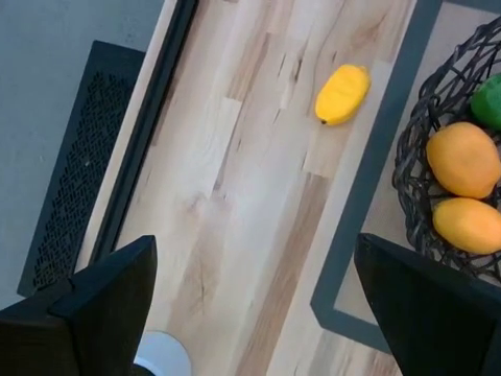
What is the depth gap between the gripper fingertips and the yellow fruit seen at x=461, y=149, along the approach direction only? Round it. 22 centimeters
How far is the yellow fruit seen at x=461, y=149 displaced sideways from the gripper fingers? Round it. right 21 centimeters
